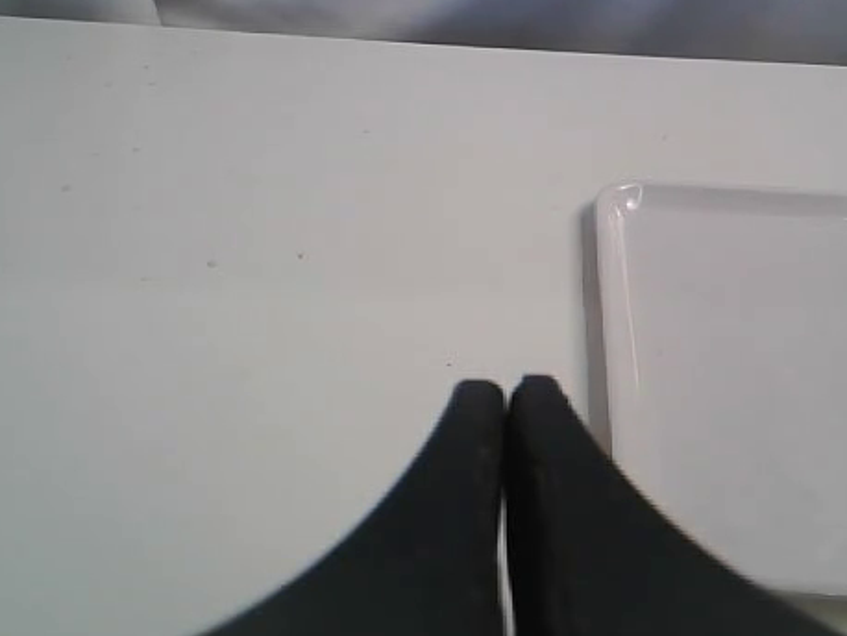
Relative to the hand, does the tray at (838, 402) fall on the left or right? Pretty sure it's right.
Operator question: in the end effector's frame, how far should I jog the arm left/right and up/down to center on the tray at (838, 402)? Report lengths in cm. The gripper should go 14 centimetres to the right and 13 centimetres down.
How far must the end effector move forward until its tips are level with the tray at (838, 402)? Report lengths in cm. Something like 23 centimetres.
